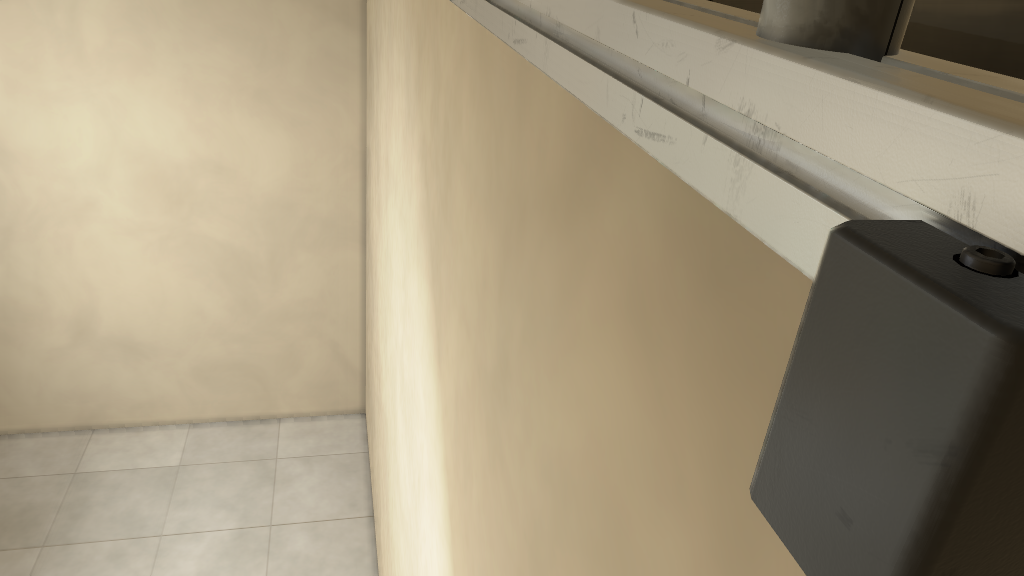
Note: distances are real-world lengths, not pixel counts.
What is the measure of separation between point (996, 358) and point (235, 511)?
360.4cm

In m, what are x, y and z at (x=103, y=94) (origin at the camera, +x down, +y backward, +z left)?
(-0.799, -3.015, 1.687)

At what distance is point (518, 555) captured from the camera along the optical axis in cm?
68.4

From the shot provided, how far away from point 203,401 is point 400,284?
2427 millimetres

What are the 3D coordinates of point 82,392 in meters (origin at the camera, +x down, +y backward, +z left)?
(0.514, -3.596, 2.115)

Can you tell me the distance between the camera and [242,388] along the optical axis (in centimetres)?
378.3

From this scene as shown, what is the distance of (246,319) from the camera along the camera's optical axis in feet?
11.852

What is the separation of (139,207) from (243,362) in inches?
36.18

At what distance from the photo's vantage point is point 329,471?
11.760 ft

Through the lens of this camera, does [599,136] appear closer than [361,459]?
Yes

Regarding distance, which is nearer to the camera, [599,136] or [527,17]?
[527,17]

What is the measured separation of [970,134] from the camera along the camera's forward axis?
0.354ft

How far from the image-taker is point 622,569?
0.434m

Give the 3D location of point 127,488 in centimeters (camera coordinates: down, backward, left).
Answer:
(92.3, -336.1, 177.0)

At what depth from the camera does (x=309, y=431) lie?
151.25 inches

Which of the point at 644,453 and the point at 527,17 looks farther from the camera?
the point at 644,453

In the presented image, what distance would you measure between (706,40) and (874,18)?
0.040 m

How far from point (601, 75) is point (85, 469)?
390.2 centimetres

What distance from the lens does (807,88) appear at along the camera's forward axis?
0.145 m

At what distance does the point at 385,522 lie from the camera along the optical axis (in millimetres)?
2563

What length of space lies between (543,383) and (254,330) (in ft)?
10.928

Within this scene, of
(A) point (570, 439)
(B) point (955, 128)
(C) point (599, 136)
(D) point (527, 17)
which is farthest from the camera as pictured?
(A) point (570, 439)

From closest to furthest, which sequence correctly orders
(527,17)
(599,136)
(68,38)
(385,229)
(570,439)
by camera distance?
(527,17)
(599,136)
(570,439)
(385,229)
(68,38)
